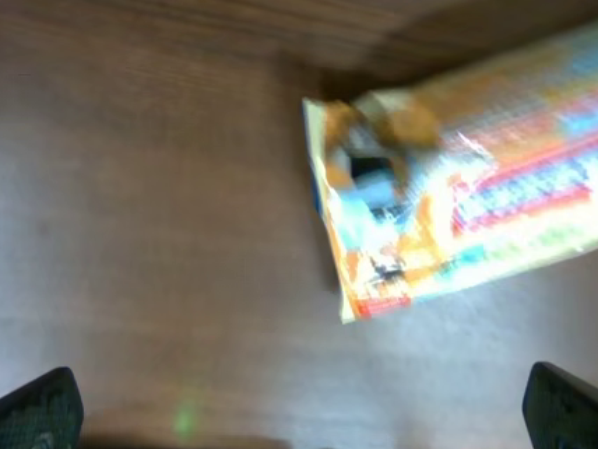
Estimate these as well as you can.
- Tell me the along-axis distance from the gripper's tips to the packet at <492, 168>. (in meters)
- 0.124 m
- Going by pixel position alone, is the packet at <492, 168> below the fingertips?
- no
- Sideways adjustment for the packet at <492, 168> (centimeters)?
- 8.4 cm to the right
